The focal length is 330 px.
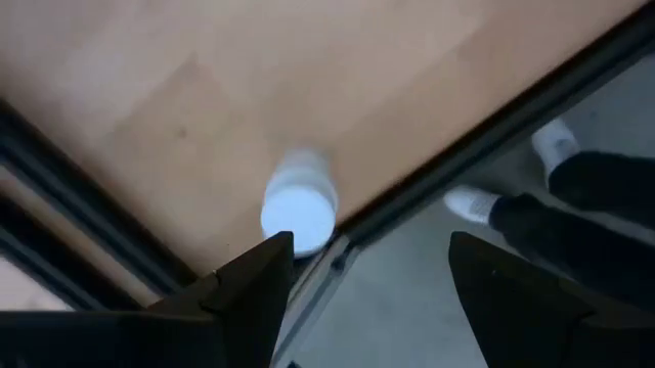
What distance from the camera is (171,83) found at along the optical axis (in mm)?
205

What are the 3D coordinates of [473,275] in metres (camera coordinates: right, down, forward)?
(0.038, 0.024, 0.089)

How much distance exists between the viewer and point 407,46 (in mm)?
202

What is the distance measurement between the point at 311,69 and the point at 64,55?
0.149 m

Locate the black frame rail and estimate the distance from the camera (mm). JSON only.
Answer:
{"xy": [481, 133], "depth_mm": 216}

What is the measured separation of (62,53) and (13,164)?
74 millimetres

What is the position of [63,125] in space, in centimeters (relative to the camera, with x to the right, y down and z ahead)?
(-17.2, -4.0, 21.1)

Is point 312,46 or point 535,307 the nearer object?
point 535,307

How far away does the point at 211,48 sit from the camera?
7.86 inches

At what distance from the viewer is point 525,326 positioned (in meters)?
0.069

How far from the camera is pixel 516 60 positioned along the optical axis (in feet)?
0.678

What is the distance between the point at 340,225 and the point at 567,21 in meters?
0.193

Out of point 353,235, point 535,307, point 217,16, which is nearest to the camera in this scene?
point 535,307

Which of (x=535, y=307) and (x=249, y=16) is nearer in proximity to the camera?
(x=535, y=307)

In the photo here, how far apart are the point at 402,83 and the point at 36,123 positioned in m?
0.236

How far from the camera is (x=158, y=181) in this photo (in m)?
0.226

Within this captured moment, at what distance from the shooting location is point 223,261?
0.816ft

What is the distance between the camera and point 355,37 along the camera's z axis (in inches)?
7.87
